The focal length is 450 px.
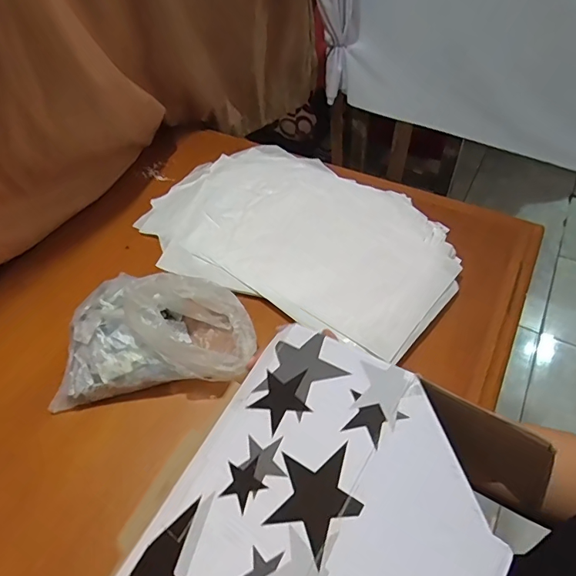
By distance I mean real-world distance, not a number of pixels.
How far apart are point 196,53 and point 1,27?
464mm

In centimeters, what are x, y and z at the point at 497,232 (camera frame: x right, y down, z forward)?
(34.9, -9.2, 75.6)

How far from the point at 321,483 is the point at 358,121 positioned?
5.137 ft

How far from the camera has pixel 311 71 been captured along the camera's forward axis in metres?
1.22

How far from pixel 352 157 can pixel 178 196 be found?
1185mm

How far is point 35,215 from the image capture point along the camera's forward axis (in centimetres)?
76.3

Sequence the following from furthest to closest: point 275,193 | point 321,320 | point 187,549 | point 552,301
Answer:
point 552,301 → point 275,193 → point 321,320 → point 187,549

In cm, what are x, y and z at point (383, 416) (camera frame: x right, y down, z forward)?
(5.9, 7.8, 27.7)

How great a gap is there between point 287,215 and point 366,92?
1.683 ft

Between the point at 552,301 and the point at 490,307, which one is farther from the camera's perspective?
the point at 552,301

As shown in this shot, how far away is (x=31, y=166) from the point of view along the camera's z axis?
2.343ft

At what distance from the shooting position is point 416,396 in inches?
10.95

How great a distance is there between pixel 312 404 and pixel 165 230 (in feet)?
1.84

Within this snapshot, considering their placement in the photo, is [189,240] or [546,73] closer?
[189,240]

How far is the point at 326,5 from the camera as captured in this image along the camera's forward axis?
3.225 feet

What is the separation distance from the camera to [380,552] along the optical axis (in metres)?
0.24

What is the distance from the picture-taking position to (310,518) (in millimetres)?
263

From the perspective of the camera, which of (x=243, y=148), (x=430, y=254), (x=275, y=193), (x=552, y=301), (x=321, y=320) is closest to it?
(x=321, y=320)

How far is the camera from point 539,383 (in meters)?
1.51

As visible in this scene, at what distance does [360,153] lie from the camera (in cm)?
182.2

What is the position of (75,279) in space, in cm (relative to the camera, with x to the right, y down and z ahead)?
(-36.1, -1.4, 77.0)

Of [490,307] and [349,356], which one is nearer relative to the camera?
[349,356]

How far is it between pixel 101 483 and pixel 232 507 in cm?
32.3
